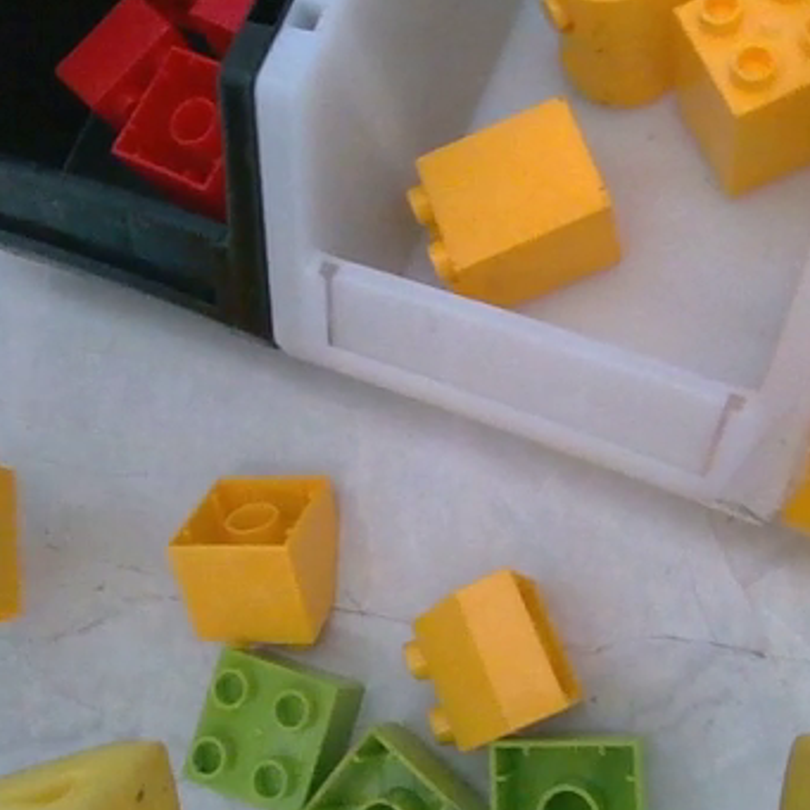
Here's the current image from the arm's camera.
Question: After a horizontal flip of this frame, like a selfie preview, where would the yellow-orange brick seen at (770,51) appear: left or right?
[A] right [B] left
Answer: [B]

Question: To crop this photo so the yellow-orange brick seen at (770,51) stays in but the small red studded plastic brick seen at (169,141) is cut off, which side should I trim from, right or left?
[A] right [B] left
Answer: [B]

